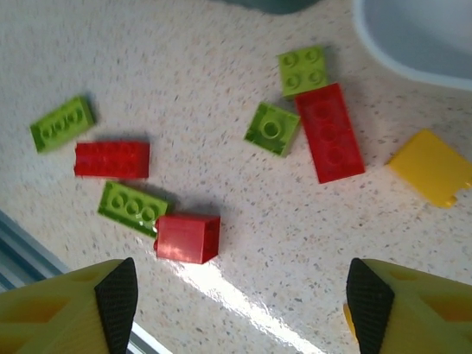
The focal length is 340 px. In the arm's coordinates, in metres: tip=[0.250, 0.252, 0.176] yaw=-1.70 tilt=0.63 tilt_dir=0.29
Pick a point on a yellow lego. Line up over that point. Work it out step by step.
Yellow lego: at (426, 161)
Where the gripper would land: (304, 220)
Error right in the picture ≈ 0.078 m
Error up in the picture ≈ 0.039 m
Picture right, in the arm's axes = (cos(yaw), sin(yaw)) = (cos(-1.70), sin(-1.70)) = (-0.129, -0.992)
Picture up, in the arm's axes = (-sin(yaw), cos(yaw)) = (0.992, -0.129)
Move = error right * picture right + error up * picture up = 0.078 * (-0.129, -0.992) + 0.039 * (0.992, -0.129) = (0.029, -0.082) m
Goal = tip + move = (0.250, 0.252) + (0.029, -0.082) = (0.279, 0.170) m
Length of the move = sqrt(0.029^2 + (-0.082)^2) = 0.087 m
Lined up before moving (within 0.02 m)? 0.087 >= 0.02, so no
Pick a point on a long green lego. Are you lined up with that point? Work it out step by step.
Long green lego: at (71, 120)
Where the gripper would land: (304, 220)
Error right in the picture ≈ -0.211 m
Error up in the picture ≈ 0.090 m
Picture right, in the arm's axes = (cos(yaw), sin(yaw)) = (cos(-1.70), sin(-1.70)) = (-0.129, -0.992)
Picture up, in the arm's axes = (-sin(yaw), cos(yaw)) = (0.992, -0.129)
Move = error right * picture right + error up * picture up = -0.211 * (-0.129, -0.992) + 0.090 * (0.992, -0.129) = (0.116, 0.198) m
Goal = tip + move = (0.250, 0.252) + (0.116, 0.198) = (0.366, 0.450) m
Length of the move = sqrt(0.116^2 + 0.198^2) = 0.229 m
Lined up (within 0.02 m)? 0.229 >= 0.02, so no
